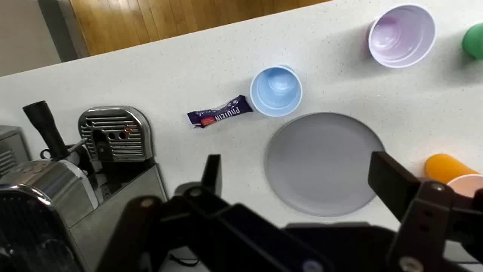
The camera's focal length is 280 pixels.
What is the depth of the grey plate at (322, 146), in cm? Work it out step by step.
Actual size ≈ 24.6 cm
Edge pixels: (312, 214), (333, 113)
Size in the image = √((333 − 312)² + (214 − 113)²) = 103 px
Distance from the camera = focal length × actual size / size in the image = 280 × 24.6 / 103 = 66.9 cm
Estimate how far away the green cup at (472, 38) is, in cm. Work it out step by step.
Actual size ≈ 5.1 cm
Edge pixels: (472, 26), (472, 56)
Size in the image = 56 − 26 = 30 px
Distance from the camera = focal length × actual size / size in the image = 280 × 5.1 / 30 = 47.6 cm
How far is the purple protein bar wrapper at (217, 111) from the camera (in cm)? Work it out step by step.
Actual size ≈ 14.1 cm
Edge pixels: (190, 121), (247, 102)
Size in the image = √((247 − 190)² + (121 − 102)²) = 60 px
Distance from the camera = focal length × actual size / size in the image = 280 × 14.1 / 60 = 65.8 cm
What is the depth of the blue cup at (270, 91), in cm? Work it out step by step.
Actual size ≈ 9.5 cm
Edge pixels: (250, 96), (301, 86)
Size in the image = √((301 − 250)² + (96 − 86)²) = 52 px
Distance from the camera = focal length × actual size / size in the image = 280 × 9.5 / 52 = 51.2 cm
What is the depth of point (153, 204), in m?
0.107
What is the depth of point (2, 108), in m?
0.772
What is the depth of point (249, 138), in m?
0.653
